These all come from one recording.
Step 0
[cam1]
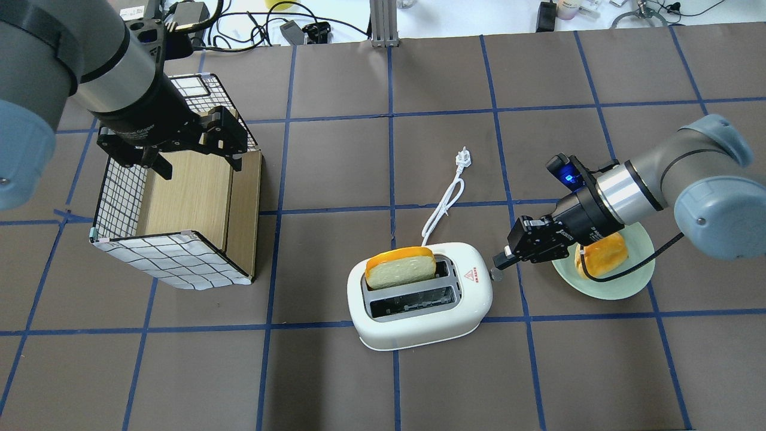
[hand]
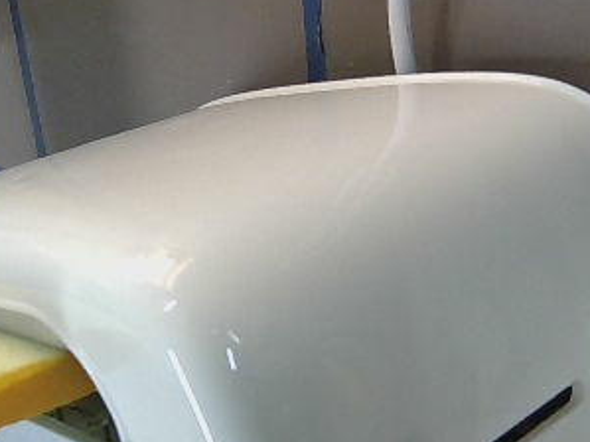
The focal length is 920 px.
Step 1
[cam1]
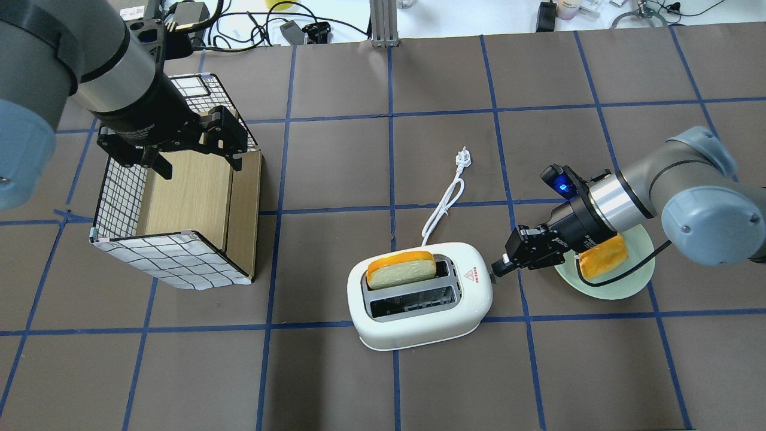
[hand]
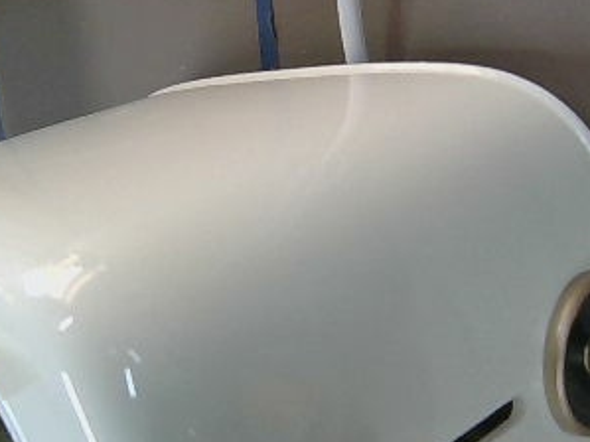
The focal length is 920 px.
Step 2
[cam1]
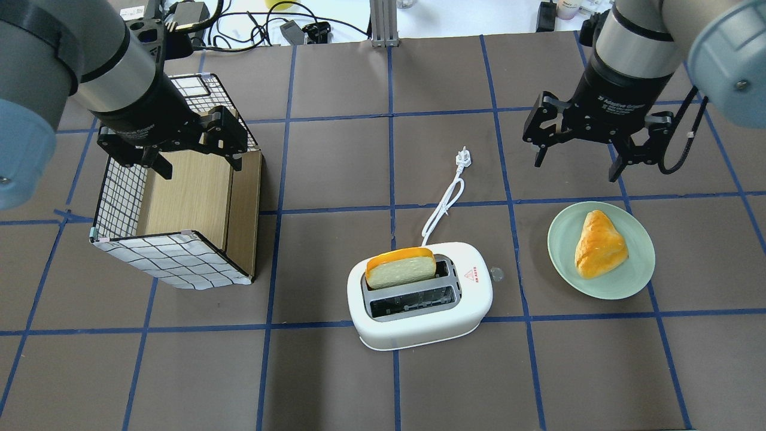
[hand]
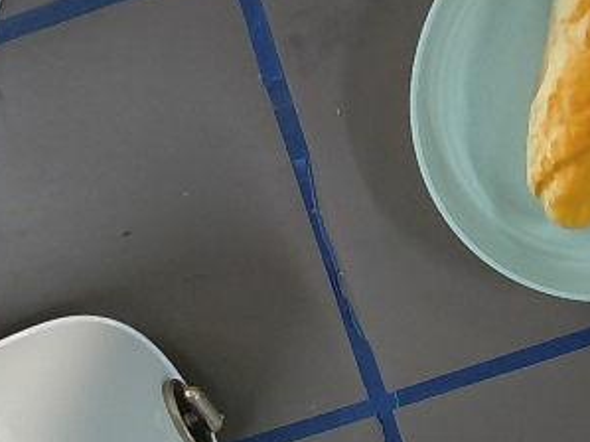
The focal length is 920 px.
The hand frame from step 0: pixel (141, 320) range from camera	17.8 cm
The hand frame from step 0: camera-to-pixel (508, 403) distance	20.1 cm
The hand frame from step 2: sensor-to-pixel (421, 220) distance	45.6 cm
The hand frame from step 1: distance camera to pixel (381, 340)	18.0 cm
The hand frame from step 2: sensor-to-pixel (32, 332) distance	44.4 cm
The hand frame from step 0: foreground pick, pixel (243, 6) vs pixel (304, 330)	pixel (304, 330)
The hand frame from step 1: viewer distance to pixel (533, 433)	20.8 cm
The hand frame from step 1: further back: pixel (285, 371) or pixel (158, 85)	pixel (158, 85)
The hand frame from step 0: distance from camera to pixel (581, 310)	21.8 cm
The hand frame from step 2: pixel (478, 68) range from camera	43.2 cm
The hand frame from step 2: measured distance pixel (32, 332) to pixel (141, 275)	5.9 cm
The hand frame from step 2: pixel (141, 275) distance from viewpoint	45.7 cm
